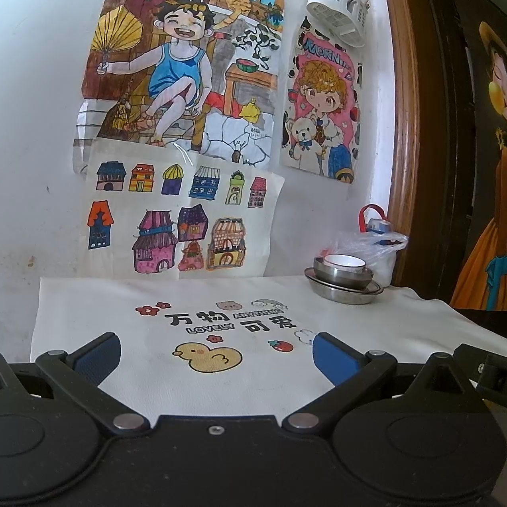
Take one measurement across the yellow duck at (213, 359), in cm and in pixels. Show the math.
True size ≈ 7.0 cm
Opposite edges: (172, 353), (239, 363)
Apparent size = √((239 − 172)² + (363 − 353)²) = 68 px
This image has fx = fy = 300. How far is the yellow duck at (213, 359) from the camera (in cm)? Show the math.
Depth = focal length × true size ÷ apparent size = 300 × 7.0 ÷ 68 = 30.9 cm
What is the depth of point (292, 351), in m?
0.333
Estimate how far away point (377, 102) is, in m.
0.675
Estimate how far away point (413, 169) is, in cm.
61.2
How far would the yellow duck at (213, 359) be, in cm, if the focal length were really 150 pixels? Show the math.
Depth = focal length × true size ÷ apparent size = 150 × 7.0 ÷ 68 = 15.4 cm
